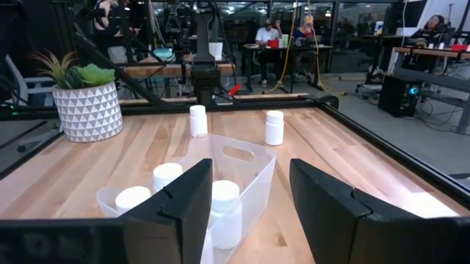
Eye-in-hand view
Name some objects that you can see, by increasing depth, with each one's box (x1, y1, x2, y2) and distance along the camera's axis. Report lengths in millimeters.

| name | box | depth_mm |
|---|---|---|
| white plastic bottle | [209, 180, 242, 249] | 235 |
| white plastic bottle | [115, 186, 151, 215] | 250 |
| white plastic bottle | [153, 163, 183, 193] | 291 |
| clear plastic bin | [97, 134, 276, 264] | 357 |
| wooden desk | [0, 109, 469, 264] | 409 |
| white plastic bottle | [265, 111, 284, 146] | 512 |
| green succulent plant | [65, 66, 84, 89] | 512 |
| green succulent plant | [31, 51, 76, 89] | 513 |
| white patterned plant pot | [53, 82, 123, 142] | 532 |
| green succulent plant | [78, 64, 115, 87] | 535 |
| white plastic bottle | [189, 105, 208, 137] | 555 |
| wooden desk | [124, 55, 233, 78] | 1609 |
| wooden desk | [394, 48, 470, 59] | 2493 |
| black computer tower | [378, 76, 422, 117] | 2908 |

